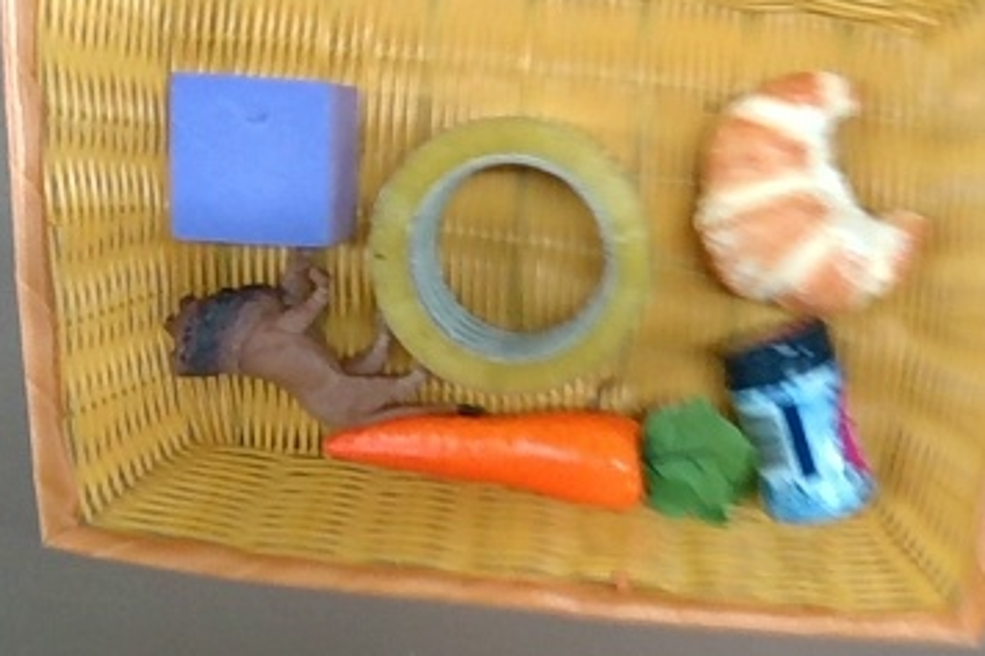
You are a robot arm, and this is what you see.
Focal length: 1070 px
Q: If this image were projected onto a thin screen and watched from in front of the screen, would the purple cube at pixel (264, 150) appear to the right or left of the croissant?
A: Left.
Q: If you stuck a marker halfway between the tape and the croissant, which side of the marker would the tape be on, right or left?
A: Left.
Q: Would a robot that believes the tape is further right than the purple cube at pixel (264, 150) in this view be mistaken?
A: No.
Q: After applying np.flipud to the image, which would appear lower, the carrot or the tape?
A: The tape.
